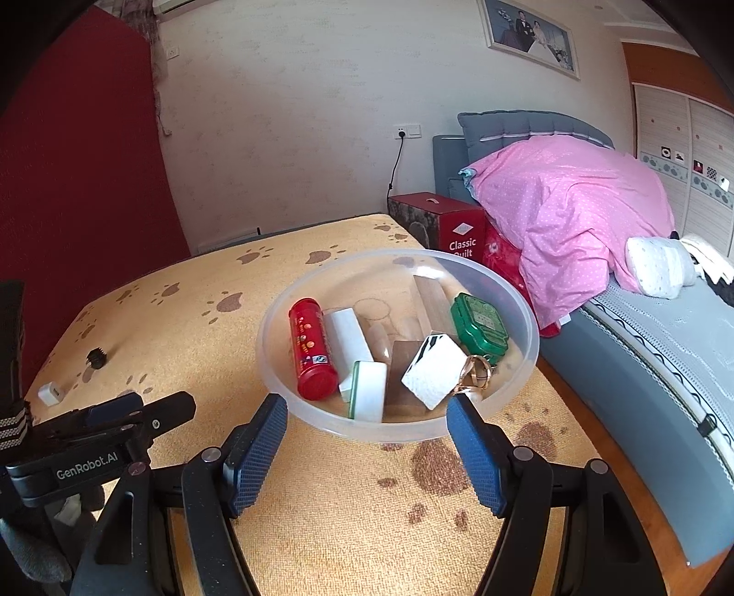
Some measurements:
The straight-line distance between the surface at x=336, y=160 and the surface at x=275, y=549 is 1657 mm.
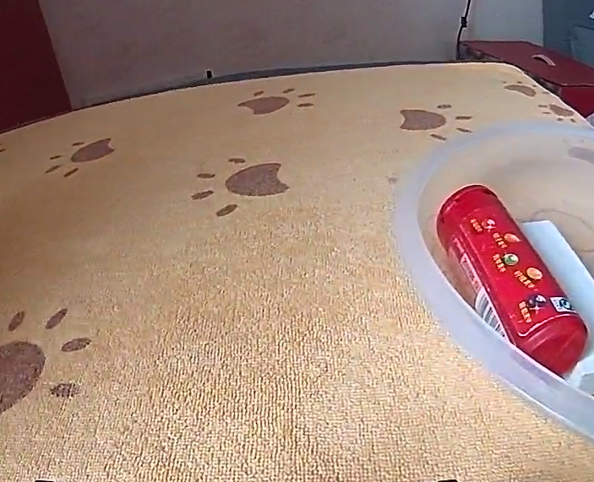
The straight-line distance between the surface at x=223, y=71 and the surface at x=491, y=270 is 1520 mm.
